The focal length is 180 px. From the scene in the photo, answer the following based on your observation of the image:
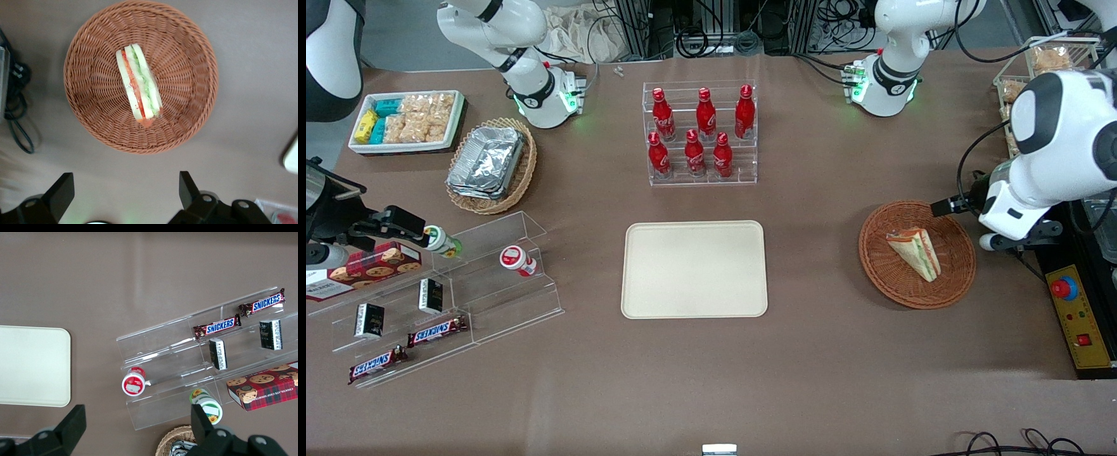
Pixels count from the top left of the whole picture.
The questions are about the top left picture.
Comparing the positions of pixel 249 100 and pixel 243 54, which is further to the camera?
pixel 249 100

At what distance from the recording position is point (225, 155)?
18.11 inches

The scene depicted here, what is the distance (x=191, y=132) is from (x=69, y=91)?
260 millimetres

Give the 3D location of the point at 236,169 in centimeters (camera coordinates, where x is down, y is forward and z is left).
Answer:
(14.4, 47.4, -22.7)

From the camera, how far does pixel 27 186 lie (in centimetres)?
52.5

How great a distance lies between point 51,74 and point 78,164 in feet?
0.798

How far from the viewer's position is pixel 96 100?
0.402 meters

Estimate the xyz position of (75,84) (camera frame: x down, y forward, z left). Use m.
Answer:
(-0.060, 0.360, 0.149)

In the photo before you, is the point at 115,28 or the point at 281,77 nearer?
the point at 115,28

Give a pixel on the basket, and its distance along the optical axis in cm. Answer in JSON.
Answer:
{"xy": [88, 56], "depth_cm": 35.6}

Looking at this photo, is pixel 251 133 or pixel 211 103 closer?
pixel 211 103

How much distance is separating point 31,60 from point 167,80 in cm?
29.4

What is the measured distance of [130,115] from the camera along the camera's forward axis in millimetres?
410

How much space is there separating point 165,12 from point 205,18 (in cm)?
9.9

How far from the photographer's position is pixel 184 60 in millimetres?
362

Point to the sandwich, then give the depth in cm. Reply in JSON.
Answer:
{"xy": [138, 85], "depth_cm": 30.1}

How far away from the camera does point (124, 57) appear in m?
0.330

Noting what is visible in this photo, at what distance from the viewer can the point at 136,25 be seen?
0.338 m

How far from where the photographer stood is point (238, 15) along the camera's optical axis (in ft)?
1.122
